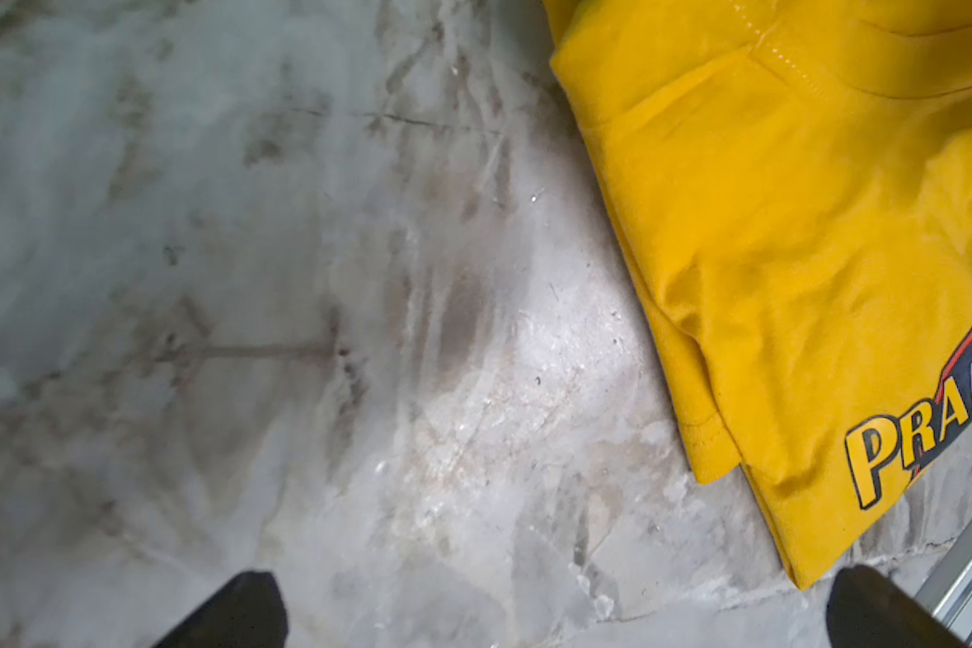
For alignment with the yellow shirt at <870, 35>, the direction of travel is right.
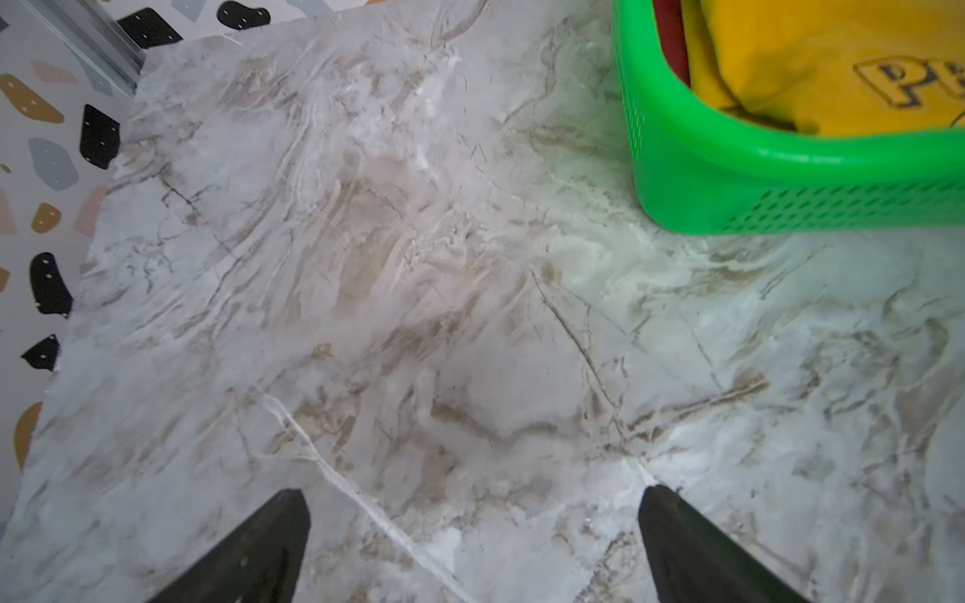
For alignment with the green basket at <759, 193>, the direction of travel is right.
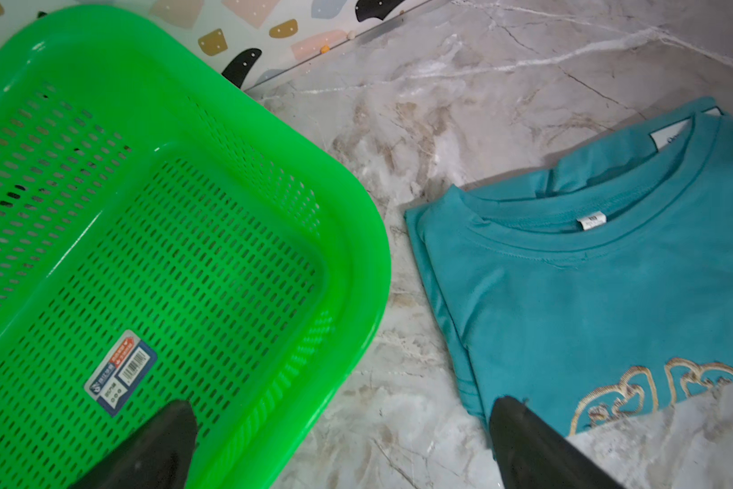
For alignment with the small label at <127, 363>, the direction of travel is left.
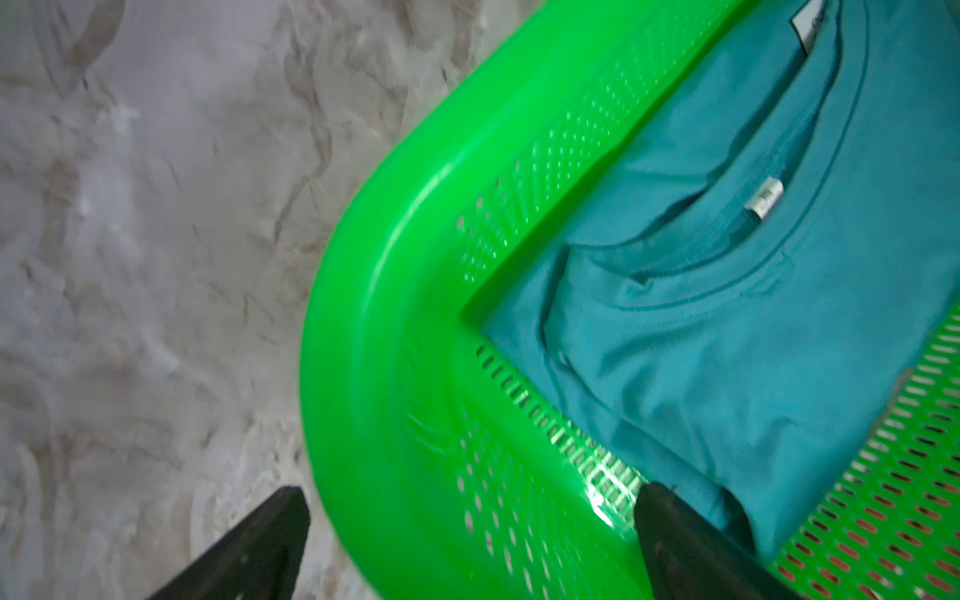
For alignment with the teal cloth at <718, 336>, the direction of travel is right.
